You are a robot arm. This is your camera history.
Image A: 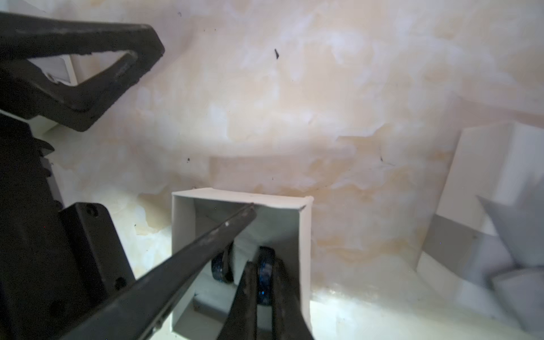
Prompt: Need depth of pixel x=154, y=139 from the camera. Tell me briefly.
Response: Pixel x=154, y=139 sits about 0.144m away.

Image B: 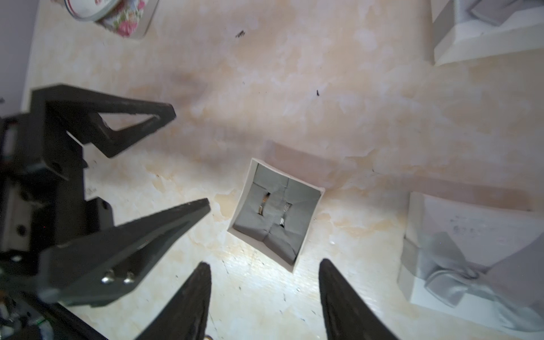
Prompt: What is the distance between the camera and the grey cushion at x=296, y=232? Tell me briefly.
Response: It's 0.192m away.

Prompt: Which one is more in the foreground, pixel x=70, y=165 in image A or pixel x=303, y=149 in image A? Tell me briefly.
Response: pixel x=303, y=149 in image A

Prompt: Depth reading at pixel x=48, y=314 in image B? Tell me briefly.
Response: Roughly 0.316m from the viewpoint.

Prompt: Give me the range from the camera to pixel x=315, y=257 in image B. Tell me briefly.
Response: It's 0.187m away.

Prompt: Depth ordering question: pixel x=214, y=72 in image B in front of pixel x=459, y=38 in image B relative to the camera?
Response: no

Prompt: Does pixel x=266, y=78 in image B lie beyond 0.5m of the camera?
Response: no

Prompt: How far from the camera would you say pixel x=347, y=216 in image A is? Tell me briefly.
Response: Somewhere near 0.112m.

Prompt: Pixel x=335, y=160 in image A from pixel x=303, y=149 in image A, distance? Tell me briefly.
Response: About 0.020m apart.

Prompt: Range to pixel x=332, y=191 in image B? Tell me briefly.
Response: About 0.186m from the camera.

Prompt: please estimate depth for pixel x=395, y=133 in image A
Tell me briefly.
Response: Depth: 0.107m.

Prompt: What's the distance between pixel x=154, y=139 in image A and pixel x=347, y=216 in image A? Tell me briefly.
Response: About 0.144m, straight-line.

